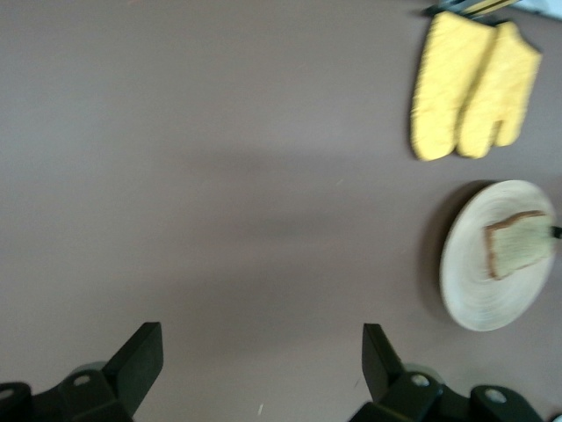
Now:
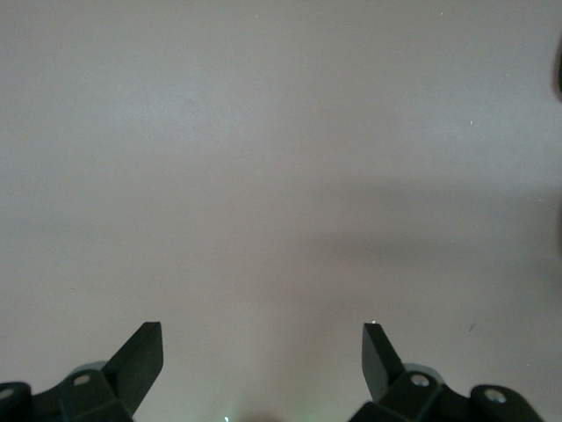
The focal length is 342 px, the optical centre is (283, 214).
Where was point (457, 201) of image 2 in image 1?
[332, 265]
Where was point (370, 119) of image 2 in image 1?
[232, 187]
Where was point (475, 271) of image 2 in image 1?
[354, 330]
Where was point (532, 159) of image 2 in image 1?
[394, 214]
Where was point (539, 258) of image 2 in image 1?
[406, 304]
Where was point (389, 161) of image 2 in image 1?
[259, 233]
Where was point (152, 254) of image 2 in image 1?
out of view
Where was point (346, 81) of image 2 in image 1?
[198, 143]
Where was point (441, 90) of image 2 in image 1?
[307, 150]
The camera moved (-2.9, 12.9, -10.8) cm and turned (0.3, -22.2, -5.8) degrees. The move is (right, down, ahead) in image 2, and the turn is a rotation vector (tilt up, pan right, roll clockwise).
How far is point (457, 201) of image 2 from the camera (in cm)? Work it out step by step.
Match in image 1: (332, 265)
Lens distortion: small
With the camera's turn undone = (332, 265) rotated by (-0.3, 22.2, 5.8) degrees = (476, 287)
Parallax in y = 287 - 201 = 86 px
Pixels from centre = 287 - 214 = 73 px
Depth = (focal length * move down - pixels from centre * move ahead) / parallax = (342 * 12.9 - 73 * (-10.8)) / 86 = (4411.8 - (-788.4)) / 86 = 5200.2 / 86 = 60.5 cm
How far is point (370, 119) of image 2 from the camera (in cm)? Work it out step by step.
Match in image 1: (232, 187)
Lens distortion: small
With the camera's turn undone = (232, 187) rotated by (-0.3, 22.2, 5.8) degrees = (369, 190)
Parallax in y = 190 - 119 = 71 px
Pixels from centre = 190 - 214 = -24 px
Depth = (focal length * move down - pixels from centre * move ahead) / parallax = (342 * 12.9 - (-24) * (-10.8)) / 71 = (4411.8 - 259.2) / 71 = 4152.6 / 71 = 58.5 cm
